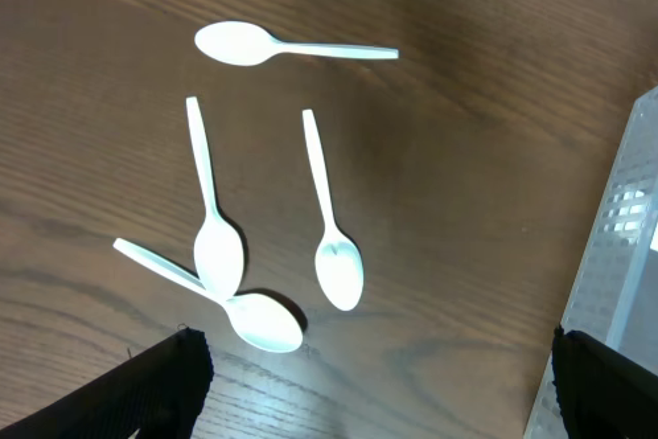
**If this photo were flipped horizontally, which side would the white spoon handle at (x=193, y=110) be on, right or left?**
Right.

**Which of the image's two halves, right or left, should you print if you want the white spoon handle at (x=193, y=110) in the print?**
Left.

